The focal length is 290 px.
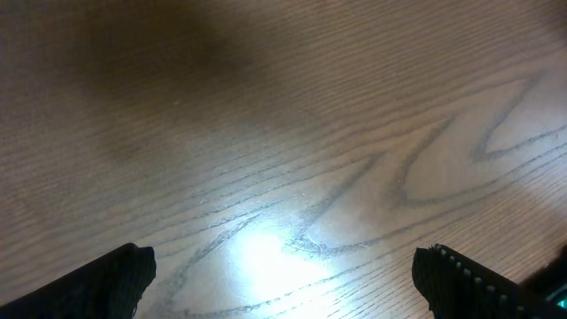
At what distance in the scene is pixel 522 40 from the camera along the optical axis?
0.273 meters

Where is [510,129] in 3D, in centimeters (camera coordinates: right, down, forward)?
(22.1, -3.0, 27.9)

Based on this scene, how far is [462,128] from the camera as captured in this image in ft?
0.866

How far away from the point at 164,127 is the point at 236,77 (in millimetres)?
61

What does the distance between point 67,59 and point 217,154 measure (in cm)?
11.0

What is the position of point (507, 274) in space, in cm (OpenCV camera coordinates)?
(23.1, 11.9, 29.6)

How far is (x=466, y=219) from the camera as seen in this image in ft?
0.902

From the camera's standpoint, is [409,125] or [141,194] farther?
[409,125]

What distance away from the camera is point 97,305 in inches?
2.90

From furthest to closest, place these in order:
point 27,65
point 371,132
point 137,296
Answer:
point 371,132
point 27,65
point 137,296

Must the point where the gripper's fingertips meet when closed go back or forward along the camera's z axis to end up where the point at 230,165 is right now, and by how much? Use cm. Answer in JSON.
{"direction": "forward", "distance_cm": 11.7}

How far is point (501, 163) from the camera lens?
28.0cm

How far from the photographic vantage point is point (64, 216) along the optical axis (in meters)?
0.187

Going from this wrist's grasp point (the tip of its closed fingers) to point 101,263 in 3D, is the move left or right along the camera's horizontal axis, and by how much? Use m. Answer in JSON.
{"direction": "left", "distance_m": 0.048}

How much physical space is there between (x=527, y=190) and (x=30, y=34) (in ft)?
1.427

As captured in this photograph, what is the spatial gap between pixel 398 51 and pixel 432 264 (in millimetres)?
201

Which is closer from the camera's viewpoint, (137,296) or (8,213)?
(137,296)

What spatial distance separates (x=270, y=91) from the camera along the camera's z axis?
0.215 meters

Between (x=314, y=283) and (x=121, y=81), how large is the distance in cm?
20.9

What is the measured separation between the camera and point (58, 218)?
18.6cm

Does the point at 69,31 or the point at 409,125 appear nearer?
the point at 69,31

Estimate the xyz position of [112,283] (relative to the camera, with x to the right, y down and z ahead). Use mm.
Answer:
(-48, 34, 79)

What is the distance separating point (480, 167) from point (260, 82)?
224mm

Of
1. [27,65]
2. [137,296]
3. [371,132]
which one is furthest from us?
[371,132]

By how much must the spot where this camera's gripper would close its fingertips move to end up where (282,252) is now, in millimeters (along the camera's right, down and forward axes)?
(-2, 39, 133)

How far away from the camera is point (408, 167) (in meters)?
0.253

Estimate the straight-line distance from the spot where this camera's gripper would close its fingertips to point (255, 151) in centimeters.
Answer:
12.9
